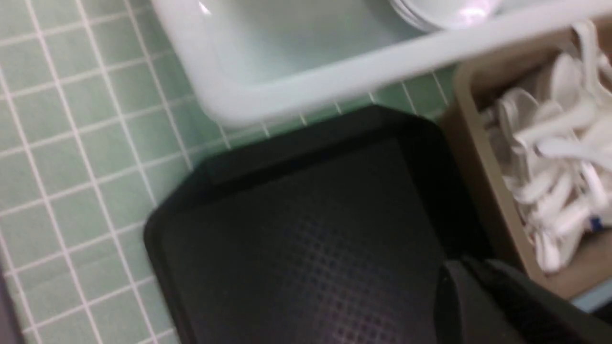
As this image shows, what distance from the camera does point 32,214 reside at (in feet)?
1.18

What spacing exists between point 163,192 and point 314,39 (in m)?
0.21

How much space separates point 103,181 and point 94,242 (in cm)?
5.2

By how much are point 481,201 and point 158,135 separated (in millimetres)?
313

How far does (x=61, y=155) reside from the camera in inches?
14.60

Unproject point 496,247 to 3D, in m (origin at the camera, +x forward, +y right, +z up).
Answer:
(0.436, 0.182, -0.068)

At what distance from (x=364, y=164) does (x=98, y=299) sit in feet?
0.87

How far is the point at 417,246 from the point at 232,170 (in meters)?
0.20

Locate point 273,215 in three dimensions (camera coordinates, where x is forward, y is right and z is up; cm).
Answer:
(40.5, -3.9, -3.3)

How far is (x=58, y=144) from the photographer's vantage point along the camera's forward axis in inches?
14.64

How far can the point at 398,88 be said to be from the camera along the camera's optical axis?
0.46m

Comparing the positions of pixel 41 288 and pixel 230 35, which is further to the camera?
pixel 230 35

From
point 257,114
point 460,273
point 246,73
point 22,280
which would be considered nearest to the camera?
point 460,273

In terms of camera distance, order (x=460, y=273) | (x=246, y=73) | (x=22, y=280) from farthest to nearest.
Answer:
(x=246, y=73) > (x=22, y=280) > (x=460, y=273)

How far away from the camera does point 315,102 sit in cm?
29.2

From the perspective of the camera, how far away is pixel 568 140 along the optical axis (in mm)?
405

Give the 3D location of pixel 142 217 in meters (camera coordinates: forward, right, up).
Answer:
(0.378, -0.150, -0.032)

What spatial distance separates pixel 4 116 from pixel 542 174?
0.48 m

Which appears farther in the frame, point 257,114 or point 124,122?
point 124,122

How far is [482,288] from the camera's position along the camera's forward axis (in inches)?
3.85

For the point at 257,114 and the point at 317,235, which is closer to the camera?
the point at 257,114

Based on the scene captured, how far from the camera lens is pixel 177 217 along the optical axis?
382mm

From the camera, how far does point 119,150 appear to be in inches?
15.07
